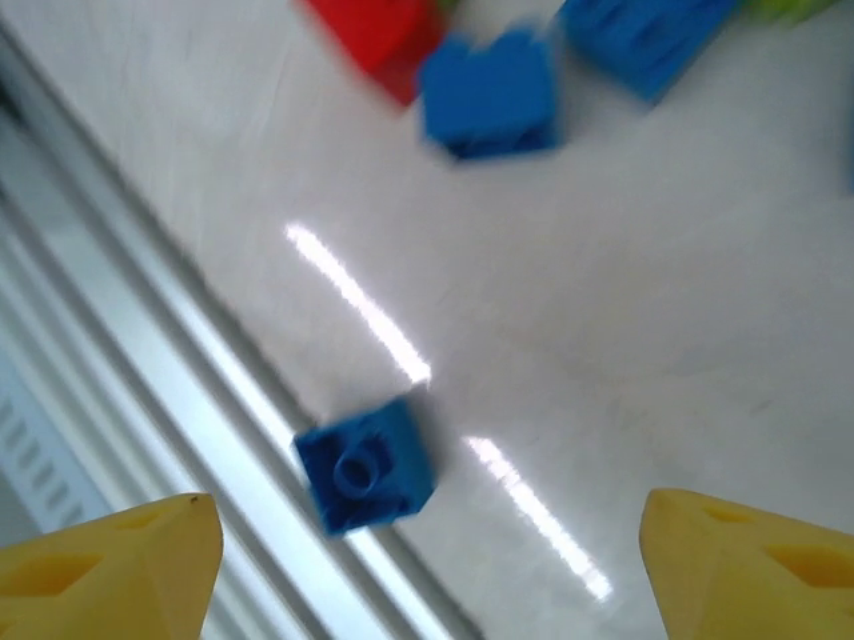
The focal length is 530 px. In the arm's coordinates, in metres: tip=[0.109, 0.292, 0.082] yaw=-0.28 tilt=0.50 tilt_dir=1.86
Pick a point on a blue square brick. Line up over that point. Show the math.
Blue square brick: at (490, 99)
Going straight down, the gripper lands at: (492, 426)
Error right in the image ~ 0.006 m
Error up in the image ~ 0.085 m
Image right, in the arm's axes = (cos(yaw), sin(yaw)) = (cos(-0.28), sin(-0.28)) = (0.961, -0.276)
Image up, in the arm's axes = (-sin(yaw), cos(yaw)) = (0.276, 0.961)
Move = error right * image right + error up * image up = 0.006 * (0.961, -0.276) + 0.085 * (0.276, 0.961) = (0.029, 0.080) m
Goal = tip + move = (0.109, 0.292) + (0.029, 0.080) = (0.138, 0.372) m
Distance to move = sqrt(0.029**2 + 0.080**2) = 0.085 m
Already lined up (within 0.02 m)? 0.085 >= 0.02, so no
